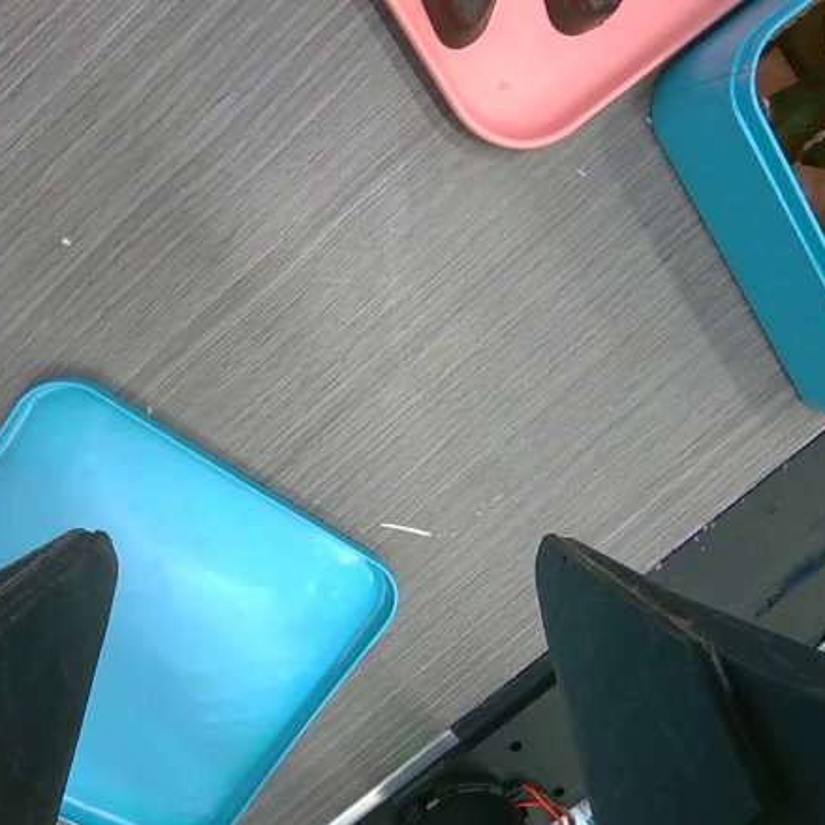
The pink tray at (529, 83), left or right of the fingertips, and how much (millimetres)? 79 mm right.
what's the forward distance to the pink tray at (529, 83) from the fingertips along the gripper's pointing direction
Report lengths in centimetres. 21 cm.
